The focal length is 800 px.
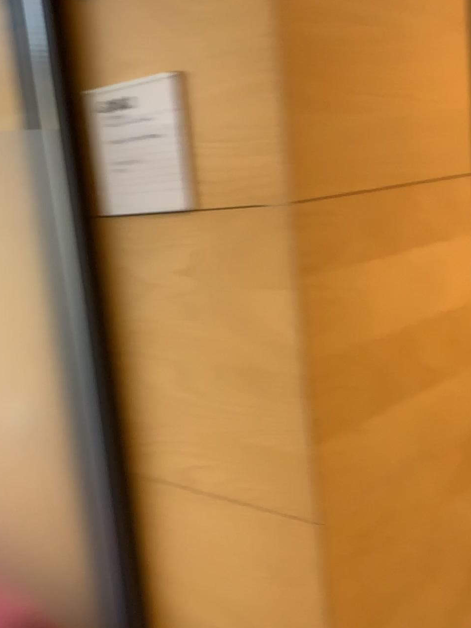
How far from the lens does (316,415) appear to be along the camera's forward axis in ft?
4.07

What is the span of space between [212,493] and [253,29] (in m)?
0.76

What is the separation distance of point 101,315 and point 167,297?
0.18m

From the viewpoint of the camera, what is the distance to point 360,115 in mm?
1301

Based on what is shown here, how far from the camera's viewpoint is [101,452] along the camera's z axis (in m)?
1.53

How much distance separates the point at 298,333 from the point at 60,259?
1.67ft

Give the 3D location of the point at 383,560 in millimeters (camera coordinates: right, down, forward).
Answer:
(262, 437, 1414)

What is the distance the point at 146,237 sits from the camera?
4.49ft

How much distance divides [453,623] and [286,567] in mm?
529

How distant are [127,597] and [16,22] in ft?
3.70

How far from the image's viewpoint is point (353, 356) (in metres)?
1.32

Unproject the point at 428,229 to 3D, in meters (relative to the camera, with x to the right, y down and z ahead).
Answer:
(0.35, -0.15, 1.48)

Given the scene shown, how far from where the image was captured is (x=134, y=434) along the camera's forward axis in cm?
149

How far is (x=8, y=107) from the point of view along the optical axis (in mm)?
1532

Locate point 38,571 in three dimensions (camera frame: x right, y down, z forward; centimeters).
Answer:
(-37, 48, 146)

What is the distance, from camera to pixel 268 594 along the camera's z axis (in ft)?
4.41

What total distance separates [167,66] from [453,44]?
60 cm

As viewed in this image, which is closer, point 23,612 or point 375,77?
point 375,77

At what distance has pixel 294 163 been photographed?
1.17 metres
